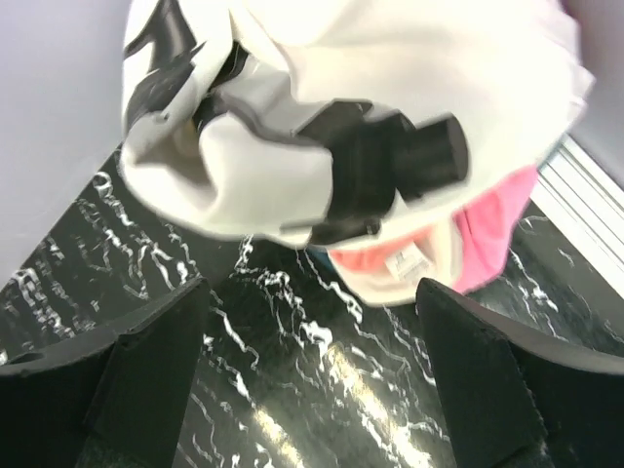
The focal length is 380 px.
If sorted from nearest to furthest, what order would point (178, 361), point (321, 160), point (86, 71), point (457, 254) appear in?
point (178, 361), point (321, 160), point (457, 254), point (86, 71)

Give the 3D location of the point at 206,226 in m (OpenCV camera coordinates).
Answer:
(-0.051, -0.005, 0.178)

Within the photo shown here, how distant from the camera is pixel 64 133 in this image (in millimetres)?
430

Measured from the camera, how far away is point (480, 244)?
0.28 m

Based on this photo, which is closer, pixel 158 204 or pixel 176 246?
pixel 158 204

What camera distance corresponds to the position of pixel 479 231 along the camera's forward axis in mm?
275

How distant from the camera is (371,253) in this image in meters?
0.26

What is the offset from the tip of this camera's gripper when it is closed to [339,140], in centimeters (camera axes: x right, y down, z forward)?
(1.3, -6.5, 2.9)

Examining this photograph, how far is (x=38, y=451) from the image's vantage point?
0.06m

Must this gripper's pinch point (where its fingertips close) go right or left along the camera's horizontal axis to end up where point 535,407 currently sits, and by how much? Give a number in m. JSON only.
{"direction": "right", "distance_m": 0.043}

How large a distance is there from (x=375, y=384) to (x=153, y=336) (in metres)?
0.36

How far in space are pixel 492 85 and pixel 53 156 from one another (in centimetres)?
47.4

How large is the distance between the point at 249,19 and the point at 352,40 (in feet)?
0.17

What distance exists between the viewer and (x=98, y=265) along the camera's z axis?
0.53m

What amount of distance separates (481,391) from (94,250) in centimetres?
55.7

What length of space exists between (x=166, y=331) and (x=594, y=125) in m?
0.35

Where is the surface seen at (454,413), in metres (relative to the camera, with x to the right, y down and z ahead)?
(0.041, 0.052, 0.112)

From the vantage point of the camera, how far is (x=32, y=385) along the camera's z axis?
5.8 centimetres

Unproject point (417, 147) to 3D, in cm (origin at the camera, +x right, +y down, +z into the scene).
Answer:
(5.0, -4.4, 18.6)

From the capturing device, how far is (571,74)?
0.20m

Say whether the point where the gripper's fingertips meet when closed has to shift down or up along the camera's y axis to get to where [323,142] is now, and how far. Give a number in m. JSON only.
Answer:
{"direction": "up", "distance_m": 0.064}

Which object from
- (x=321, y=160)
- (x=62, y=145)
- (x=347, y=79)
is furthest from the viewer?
(x=62, y=145)

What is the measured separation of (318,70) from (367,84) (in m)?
0.03

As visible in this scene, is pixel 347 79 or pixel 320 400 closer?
pixel 347 79

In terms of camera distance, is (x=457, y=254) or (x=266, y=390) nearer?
(x=457, y=254)

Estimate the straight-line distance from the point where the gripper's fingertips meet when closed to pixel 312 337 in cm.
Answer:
30.1

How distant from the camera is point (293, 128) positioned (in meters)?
0.19
